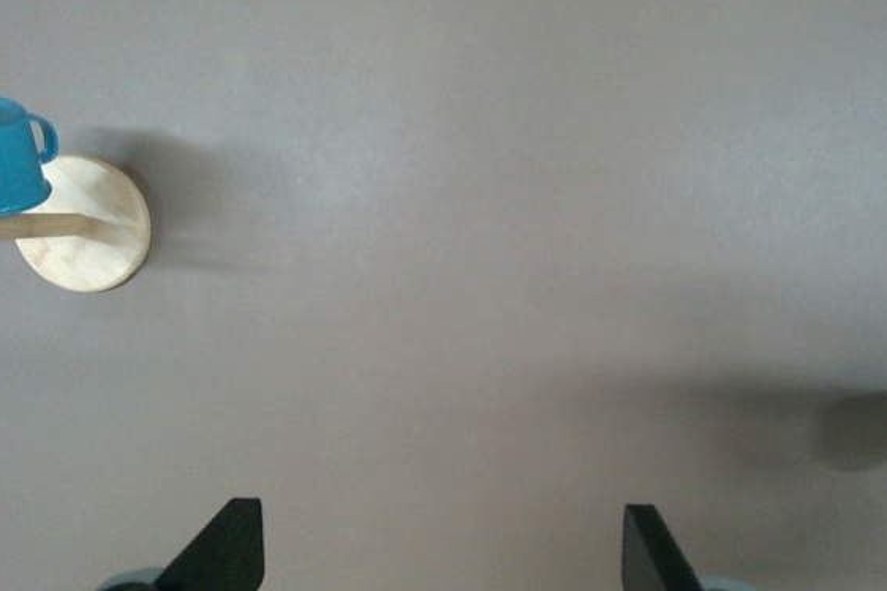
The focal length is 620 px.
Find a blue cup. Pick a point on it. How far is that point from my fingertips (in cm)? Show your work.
Where the fingertips would meet: at (444, 538), depth ≈ 16.4 cm
Blue cup: at (8, 182), depth ≈ 45.3 cm
Forward = object depth - fingertip depth = 45.3 - 16.4 = 28.9 cm
Right of the fingertips ≈ -34.3 cm
Down from the fingertips ≈ -15.5 cm
Distance = √(forward² + right² + down²) = √(28.9² + (-34.3)² + (-15.5)²) = 47.5 cm
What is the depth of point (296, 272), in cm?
59.8
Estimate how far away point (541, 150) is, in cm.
57.8
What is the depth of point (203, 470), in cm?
63.2
